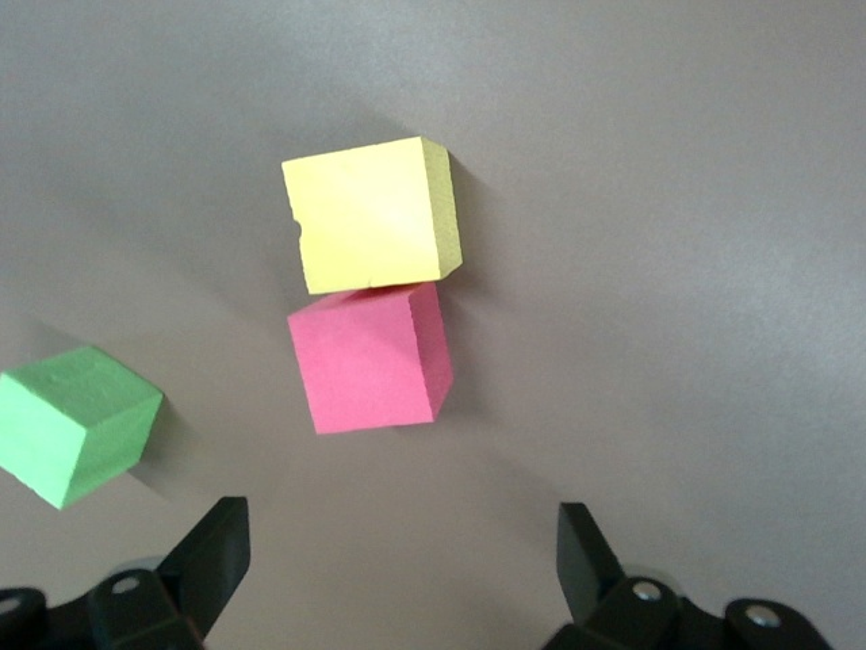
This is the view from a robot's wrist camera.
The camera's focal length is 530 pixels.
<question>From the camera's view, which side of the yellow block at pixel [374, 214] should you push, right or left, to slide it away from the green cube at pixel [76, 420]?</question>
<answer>left</answer>
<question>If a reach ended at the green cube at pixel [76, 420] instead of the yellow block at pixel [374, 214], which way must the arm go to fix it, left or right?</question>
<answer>right</answer>
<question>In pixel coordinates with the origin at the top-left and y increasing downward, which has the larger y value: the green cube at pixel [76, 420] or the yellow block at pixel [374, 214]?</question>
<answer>the green cube</answer>
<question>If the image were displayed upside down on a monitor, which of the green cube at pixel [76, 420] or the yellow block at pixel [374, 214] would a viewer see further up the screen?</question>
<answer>the green cube</answer>
